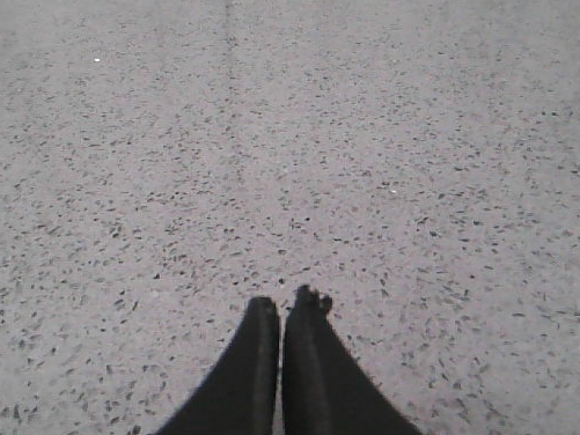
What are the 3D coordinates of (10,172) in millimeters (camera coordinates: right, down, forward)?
(-118, -19, 241)

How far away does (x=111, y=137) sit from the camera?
0.261 meters

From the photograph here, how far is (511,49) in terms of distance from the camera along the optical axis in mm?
327

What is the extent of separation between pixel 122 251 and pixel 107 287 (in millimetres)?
17

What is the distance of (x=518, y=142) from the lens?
0.248 m

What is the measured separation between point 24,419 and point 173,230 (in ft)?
0.255

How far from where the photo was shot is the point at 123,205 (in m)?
0.221

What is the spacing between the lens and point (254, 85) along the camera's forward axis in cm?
30.0

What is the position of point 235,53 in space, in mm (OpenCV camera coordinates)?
(-32, -98, 334)

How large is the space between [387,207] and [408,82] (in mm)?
109

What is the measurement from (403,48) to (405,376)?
22.8 cm

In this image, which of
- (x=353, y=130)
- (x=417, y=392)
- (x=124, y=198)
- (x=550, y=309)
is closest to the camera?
(x=417, y=392)

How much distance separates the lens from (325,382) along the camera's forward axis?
0.274 feet

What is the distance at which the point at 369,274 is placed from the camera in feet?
0.617

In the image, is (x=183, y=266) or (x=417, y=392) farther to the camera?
(x=183, y=266)

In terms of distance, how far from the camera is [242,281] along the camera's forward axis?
0.614 ft

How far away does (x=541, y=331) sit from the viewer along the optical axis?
16.9 cm

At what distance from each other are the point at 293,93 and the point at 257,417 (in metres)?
0.234

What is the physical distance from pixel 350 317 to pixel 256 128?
0.119 meters

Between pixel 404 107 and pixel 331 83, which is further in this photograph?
pixel 331 83

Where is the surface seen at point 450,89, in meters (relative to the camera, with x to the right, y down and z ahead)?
(0.082, -0.065, 0.288)

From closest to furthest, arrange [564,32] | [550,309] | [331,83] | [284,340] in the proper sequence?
[284,340] → [550,309] → [331,83] → [564,32]

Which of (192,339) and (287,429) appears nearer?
(287,429)
